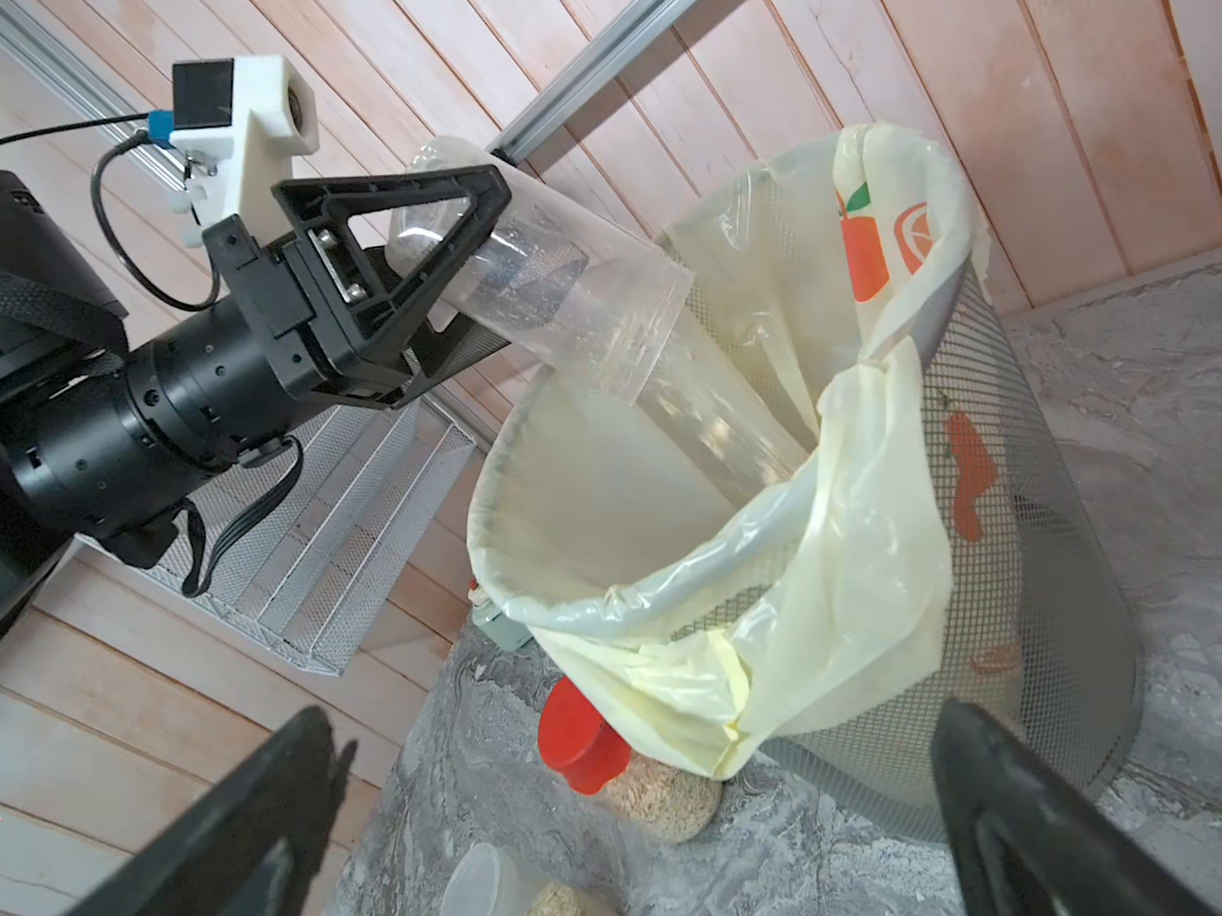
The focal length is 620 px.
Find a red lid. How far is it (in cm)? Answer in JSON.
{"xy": [583, 749], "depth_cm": 38.6}
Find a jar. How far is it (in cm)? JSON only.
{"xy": [664, 799], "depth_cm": 41.1}
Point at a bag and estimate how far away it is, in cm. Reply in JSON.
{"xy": [731, 621], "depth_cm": 19.9}
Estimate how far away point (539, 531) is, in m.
0.326
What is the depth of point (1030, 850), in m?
0.074
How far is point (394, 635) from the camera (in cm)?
86.8
